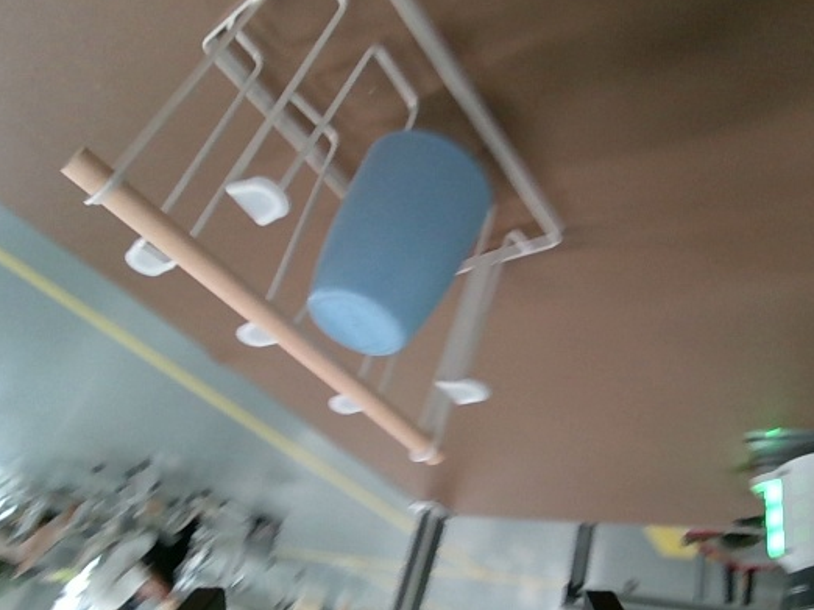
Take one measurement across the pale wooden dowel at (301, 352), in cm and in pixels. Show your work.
Physical size ≈ 24.6 cm
Edge pixels: (71, 158), (435, 464)
Size in pixels = √((435 − 71)² + (464 − 158)²) = 476 px
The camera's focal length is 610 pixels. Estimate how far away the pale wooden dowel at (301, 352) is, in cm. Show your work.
Depth = focal length × physical size / size in pixels = 610 × 24.6 / 476 = 31.5 cm
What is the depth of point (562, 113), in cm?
34.7
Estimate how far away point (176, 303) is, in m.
0.67
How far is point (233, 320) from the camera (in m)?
0.67
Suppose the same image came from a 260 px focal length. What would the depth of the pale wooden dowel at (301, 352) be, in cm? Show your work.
Depth = focal length × physical size / size in pixels = 260 × 24.6 / 476 = 13.4 cm
